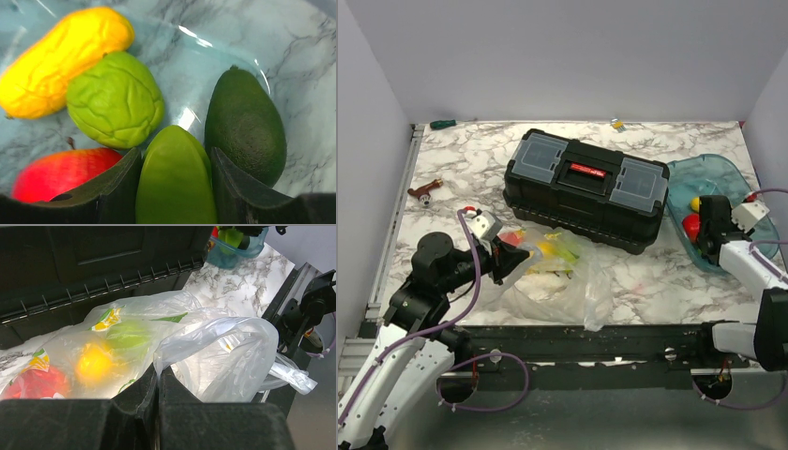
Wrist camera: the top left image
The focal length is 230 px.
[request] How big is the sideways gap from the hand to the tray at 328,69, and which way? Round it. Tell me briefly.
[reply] Just about 5 in to the right.
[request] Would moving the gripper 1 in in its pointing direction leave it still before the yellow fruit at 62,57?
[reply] Yes.
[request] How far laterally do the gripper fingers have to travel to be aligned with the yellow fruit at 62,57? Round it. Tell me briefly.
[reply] 3 in to the left, roughly.
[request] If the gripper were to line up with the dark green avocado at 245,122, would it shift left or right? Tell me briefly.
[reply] Right, I think.
